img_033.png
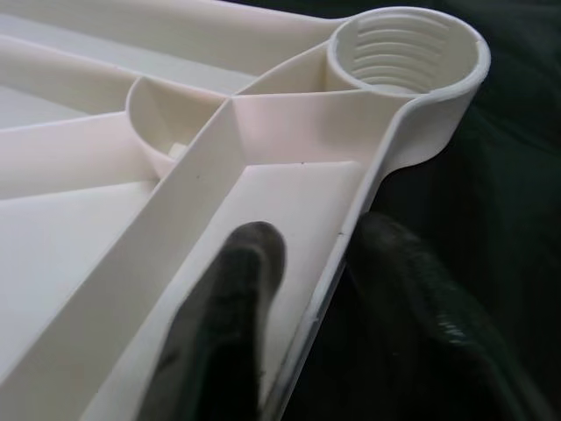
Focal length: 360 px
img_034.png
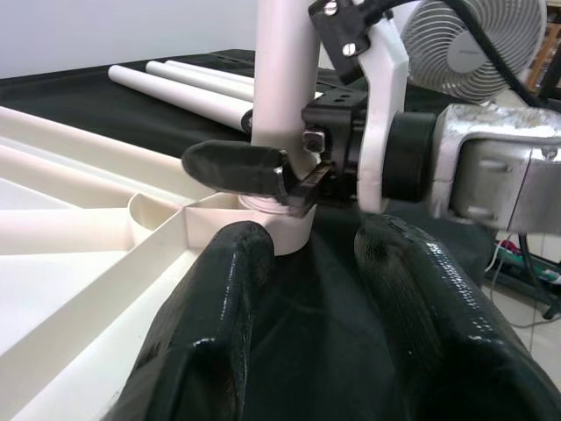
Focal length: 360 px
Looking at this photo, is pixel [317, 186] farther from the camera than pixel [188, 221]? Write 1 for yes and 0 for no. 0
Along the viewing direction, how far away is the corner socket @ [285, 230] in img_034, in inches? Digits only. 9.3
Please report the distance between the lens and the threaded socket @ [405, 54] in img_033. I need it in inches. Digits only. 5.9
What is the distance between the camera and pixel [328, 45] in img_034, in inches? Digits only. 6.5
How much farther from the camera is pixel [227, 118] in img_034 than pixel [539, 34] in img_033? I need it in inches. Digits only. 8.1
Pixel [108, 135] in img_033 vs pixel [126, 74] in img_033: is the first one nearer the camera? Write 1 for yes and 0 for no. 1
